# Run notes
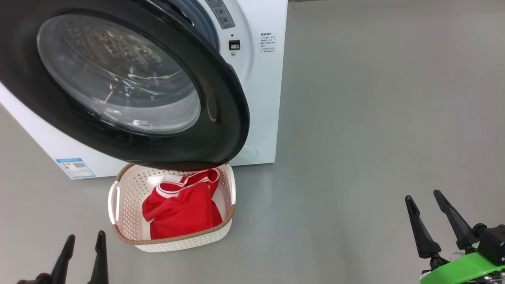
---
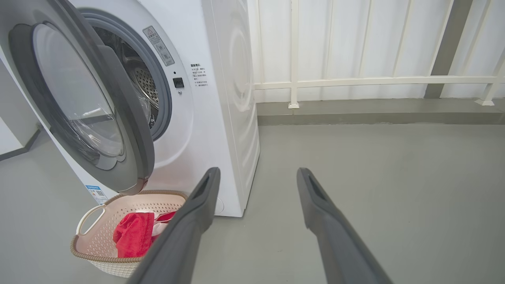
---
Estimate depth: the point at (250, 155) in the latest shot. ~69.8 cm
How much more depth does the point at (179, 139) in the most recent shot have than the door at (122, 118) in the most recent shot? ~20.2 cm
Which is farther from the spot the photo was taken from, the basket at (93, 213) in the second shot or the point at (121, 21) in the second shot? The basket at (93, 213) in the second shot
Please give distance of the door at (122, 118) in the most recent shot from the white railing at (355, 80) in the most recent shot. ~114.6 cm
